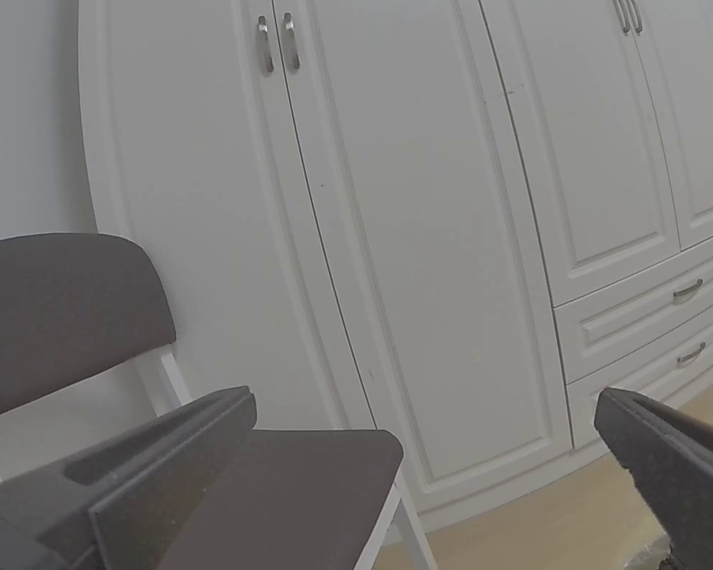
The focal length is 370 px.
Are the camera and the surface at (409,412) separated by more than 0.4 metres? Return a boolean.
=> True
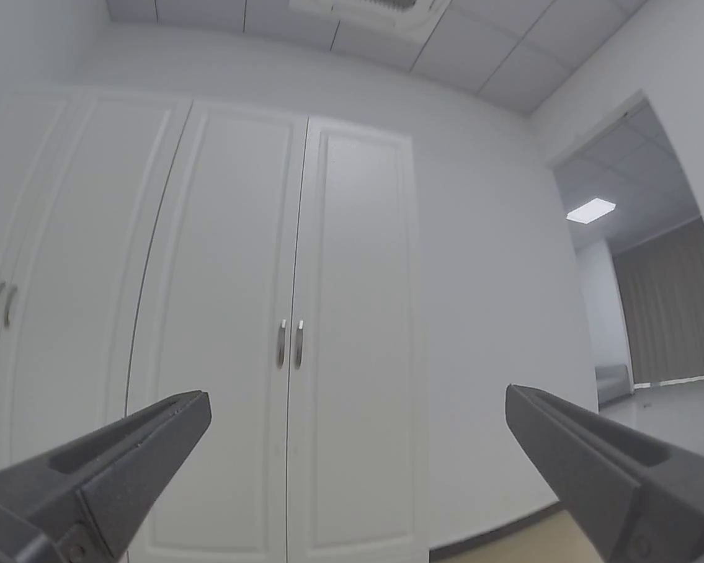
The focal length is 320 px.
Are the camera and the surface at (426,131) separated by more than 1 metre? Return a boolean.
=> True
